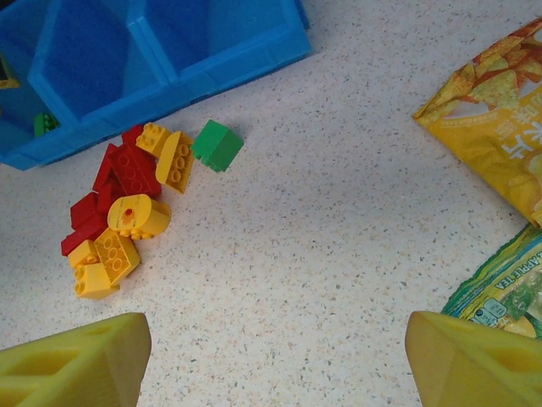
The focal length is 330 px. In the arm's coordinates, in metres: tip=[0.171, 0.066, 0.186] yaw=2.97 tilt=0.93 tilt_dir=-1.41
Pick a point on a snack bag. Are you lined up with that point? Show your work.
Snack bag: at (484, 114)
Where the gripper would land if lowered vertically: (375, 340)
Gap right in the image ≈ 0.103 m
Gap up in the image ≈ 0.152 m
Image right, in the arm's axes = (cos(yaw), sin(yaw)) = (cos(2.97), sin(2.97)) = (-0.985, 0.171)
Image up, in the arm's axes = (-sin(yaw), cos(yaw)) = (-0.171, -0.985)
Move = gap right × image right + gap up × image up = 0.103 × (-0.985, 0.171) + 0.152 × (-0.171, -0.985) = (-0.127, -0.132) m
Target = tip + move = (0.171, 0.066) + (-0.127, -0.132) = (0.044, -0.066) m
Length of the move = √((-0.127)² + (-0.132)²) = 0.183 m
Lined up (within 0.02 m)? 0.183 ≥ 0.02, so no
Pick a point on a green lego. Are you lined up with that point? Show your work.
Green lego: at (217, 144)
Where the gripper would land if lowered vertically: (375, 340)
Gap right in the image ≈ -0.125 m
Gap up in the image ≈ 0.185 m
Image right, in the arm's axes = (cos(yaw), sin(yaw)) = (cos(2.97), sin(2.97)) = (-0.985, 0.171)
Image up, in the arm's axes = (-sin(yaw), cos(yaw)) = (-0.171, -0.985)
Move = gap right × image right + gap up × image up = -0.125 × (-0.985, 0.171) + 0.185 × (-0.171, -0.985) = (0.091, -0.204) m
Target = tip + move = (0.171, 0.066) + (0.091, -0.204) = (0.262, -0.138) m
Length of the move = √(0.091² + (-0.204)²) = 0.223 m
Lined up (within 0.02 m)? 0.223 ≥ 0.02, so no
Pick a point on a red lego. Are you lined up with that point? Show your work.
Red lego: at (83, 209)
Where the gripper would land if lowered vertically: (375, 340)
Gap right in the image ≈ -0.310 m
Gap up in the image ≈ 0.147 m
Image right, in the arm's axes = (cos(yaw), sin(yaw)) = (cos(2.97), sin(2.97)) = (-0.985, 0.171)
Image up, in the arm's axes = (-sin(yaw), cos(yaw)) = (-0.171, -0.985)
Move = gap right × image right + gap up × image up = -0.310 × (-0.985, 0.171) + 0.147 × (-0.171, -0.985) = (0.280, -0.198) m
Target = tip + move = (0.171, 0.066) + (0.280, -0.198) = (0.451, -0.132) m
Length of the move = √(0.280² + (-0.198)²) = 0.343 m
Lined up (within 0.02 m)? 0.343 ≥ 0.02, so no
